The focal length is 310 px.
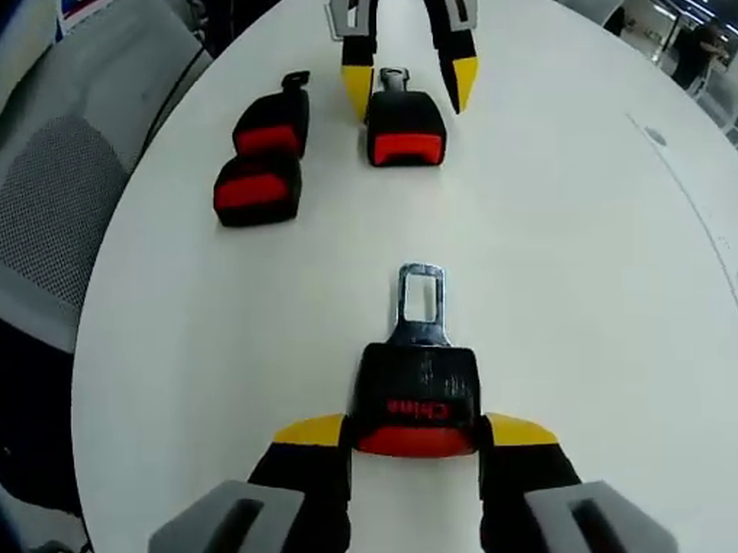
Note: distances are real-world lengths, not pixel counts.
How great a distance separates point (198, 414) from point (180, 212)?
143 mm

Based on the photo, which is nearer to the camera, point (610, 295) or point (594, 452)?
point (594, 452)

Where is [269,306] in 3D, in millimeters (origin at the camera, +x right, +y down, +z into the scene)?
(-53, 16, 158)

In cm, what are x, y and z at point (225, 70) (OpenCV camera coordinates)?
(-20.8, -28.8, 32.8)

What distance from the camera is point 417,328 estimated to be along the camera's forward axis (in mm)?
137

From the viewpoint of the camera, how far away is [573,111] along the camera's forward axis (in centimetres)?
26.0

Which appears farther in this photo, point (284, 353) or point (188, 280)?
point (188, 280)

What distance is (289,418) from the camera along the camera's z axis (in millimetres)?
130

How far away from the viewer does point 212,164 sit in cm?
21.9

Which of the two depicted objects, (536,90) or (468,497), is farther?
(536,90)

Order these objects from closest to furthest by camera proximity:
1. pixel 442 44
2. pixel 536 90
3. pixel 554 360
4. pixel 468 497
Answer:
pixel 468 497, pixel 554 360, pixel 442 44, pixel 536 90

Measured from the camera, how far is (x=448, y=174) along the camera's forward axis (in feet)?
0.657

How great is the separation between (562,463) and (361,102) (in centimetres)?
23.4

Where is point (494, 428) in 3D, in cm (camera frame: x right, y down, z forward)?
(4.1, 5.0, 8.7)

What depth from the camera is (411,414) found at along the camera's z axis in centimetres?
10.6

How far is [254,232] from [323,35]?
0.397 metres

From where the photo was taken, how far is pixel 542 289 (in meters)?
0.156

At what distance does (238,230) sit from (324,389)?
4.45 inches

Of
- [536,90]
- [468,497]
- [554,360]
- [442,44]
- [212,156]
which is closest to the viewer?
[468,497]

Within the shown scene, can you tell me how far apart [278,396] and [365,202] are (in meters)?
0.123

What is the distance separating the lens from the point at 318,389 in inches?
5.38

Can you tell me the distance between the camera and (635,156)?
0.229m

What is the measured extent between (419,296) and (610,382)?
0.402ft
